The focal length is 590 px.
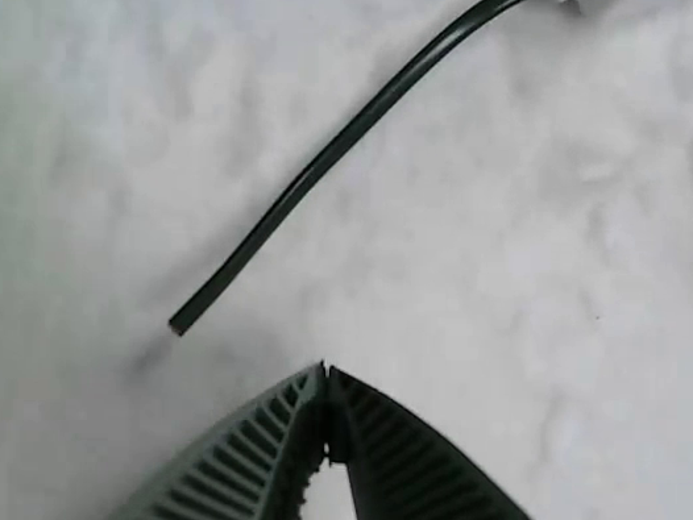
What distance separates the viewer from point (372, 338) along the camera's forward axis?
0.143 meters

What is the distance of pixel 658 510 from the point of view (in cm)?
13.5

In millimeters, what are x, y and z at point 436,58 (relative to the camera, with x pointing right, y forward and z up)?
(23, 154, 52)

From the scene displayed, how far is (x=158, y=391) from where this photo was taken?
5.53 inches

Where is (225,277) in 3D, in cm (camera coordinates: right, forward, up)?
(-2.9, 14.4, -0.4)

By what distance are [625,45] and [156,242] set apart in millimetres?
132

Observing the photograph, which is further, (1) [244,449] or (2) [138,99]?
(2) [138,99]

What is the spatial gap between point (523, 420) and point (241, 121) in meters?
0.101

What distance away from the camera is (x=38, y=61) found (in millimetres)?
157

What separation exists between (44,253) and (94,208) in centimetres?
1.6

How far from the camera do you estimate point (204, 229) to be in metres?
0.148

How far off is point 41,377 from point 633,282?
14.4 cm

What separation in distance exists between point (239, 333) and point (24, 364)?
0.050 m

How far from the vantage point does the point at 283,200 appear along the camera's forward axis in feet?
0.480

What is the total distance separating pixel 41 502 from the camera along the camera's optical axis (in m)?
0.136

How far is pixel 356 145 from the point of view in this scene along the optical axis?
15.3 cm

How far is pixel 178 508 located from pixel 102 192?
89 mm

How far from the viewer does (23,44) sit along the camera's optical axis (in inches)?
6.20

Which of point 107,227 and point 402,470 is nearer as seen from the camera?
point 402,470

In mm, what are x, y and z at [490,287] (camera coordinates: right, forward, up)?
(35, 145, -7)

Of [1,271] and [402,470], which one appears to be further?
[1,271]
